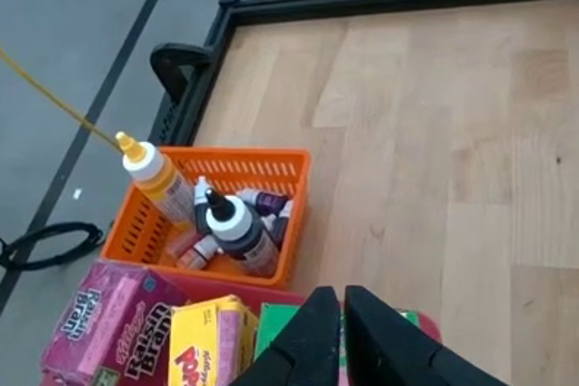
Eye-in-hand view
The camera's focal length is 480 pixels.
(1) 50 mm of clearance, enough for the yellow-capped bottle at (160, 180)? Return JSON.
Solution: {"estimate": true}
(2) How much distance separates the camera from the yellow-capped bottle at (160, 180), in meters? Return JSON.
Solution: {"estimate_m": 0.360}
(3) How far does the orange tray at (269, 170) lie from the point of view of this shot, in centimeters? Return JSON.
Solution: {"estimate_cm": 38.7}
